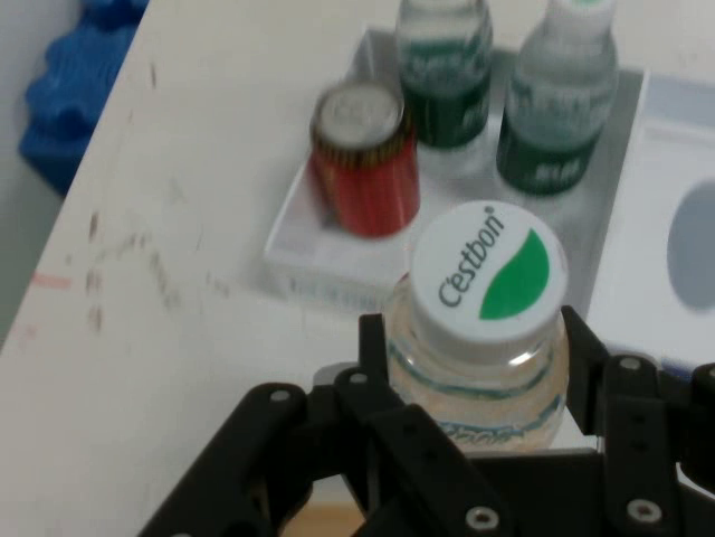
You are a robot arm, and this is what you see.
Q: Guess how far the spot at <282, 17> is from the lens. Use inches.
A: 23.5
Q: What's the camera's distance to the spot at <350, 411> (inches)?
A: 5.2
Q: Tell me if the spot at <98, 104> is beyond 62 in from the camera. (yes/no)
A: no
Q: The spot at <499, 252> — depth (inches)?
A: 5.9
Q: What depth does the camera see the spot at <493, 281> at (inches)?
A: 5.8
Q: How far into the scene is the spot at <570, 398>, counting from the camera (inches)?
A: 6.8
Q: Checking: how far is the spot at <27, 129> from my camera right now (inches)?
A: 26.9
